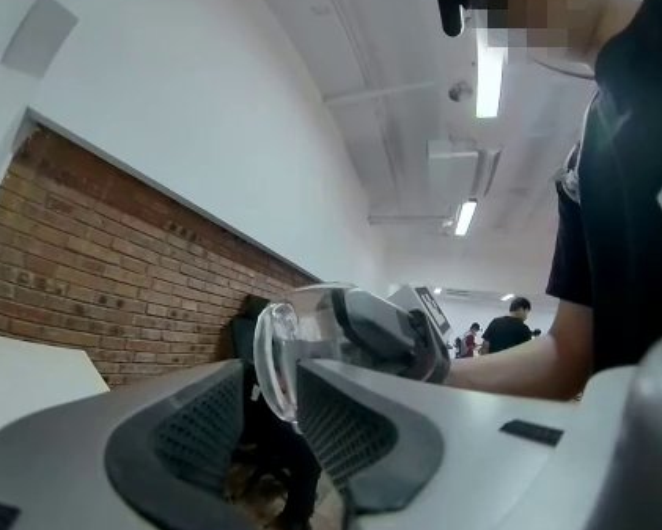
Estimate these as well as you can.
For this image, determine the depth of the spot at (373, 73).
It's about 187.8 centimeters away.
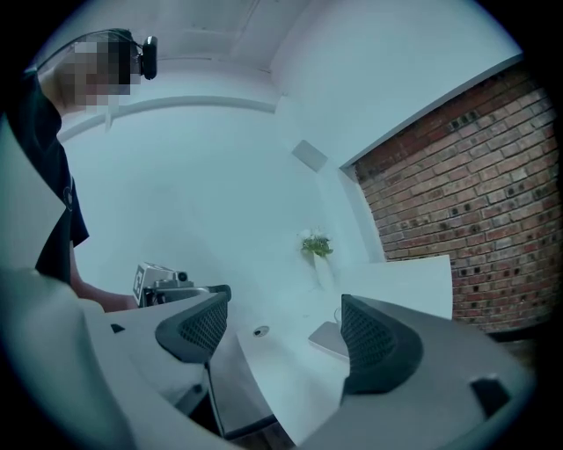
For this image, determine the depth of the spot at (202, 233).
It's about 50.5 centimeters away.
